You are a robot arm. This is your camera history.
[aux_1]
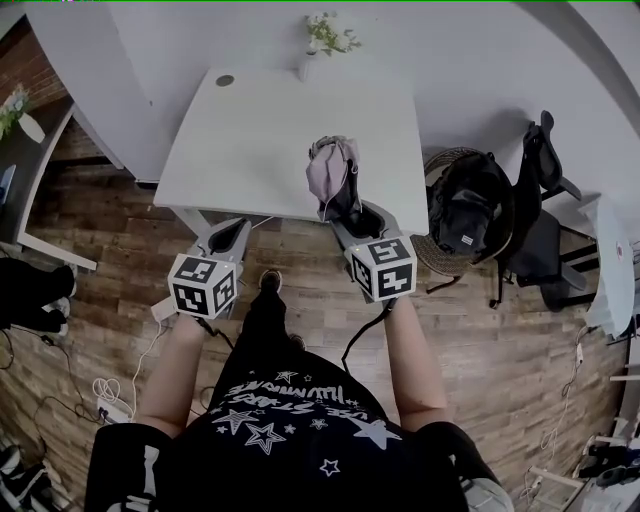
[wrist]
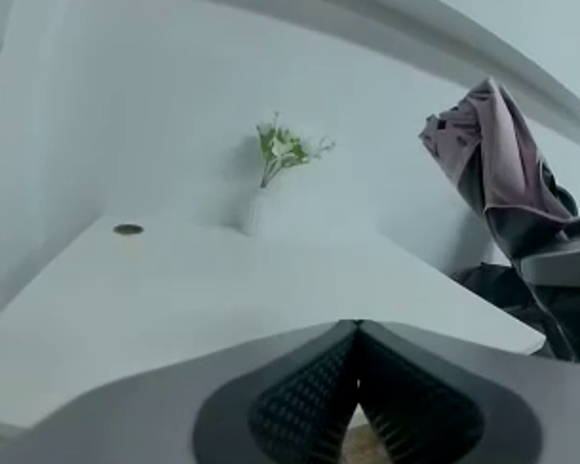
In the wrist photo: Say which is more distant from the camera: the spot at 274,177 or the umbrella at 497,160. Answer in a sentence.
Checking the spot at 274,177 against the umbrella at 497,160, the farther from the camera turns out to be the spot at 274,177.

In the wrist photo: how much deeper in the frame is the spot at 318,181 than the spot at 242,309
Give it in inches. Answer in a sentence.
The depth offset of the spot at 318,181 relative to the spot at 242,309 is 14.6 inches.

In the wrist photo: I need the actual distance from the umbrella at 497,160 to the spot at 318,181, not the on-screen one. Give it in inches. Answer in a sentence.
The spot at 318,181 lies at a distance from the umbrella at 497,160 of about 26.4 inches.

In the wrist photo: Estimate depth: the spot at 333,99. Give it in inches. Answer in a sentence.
From where the picture was taken, the spot at 333,99 is about 29.2 inches away.

